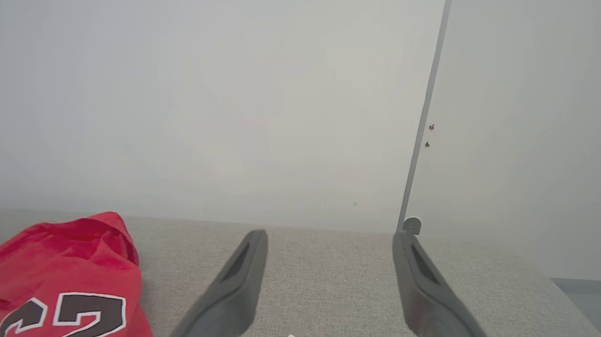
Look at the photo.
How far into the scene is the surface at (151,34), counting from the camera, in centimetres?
It's about 55.4 cm away.
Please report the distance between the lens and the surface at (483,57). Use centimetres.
Close to 56.2 cm.
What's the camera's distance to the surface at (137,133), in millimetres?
I'd estimate 628 mm.
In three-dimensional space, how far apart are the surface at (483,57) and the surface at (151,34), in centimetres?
They're about 57.7 cm apart.
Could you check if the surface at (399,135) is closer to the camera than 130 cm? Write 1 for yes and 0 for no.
1
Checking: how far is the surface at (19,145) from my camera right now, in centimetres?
Somewhere near 64.0 cm.
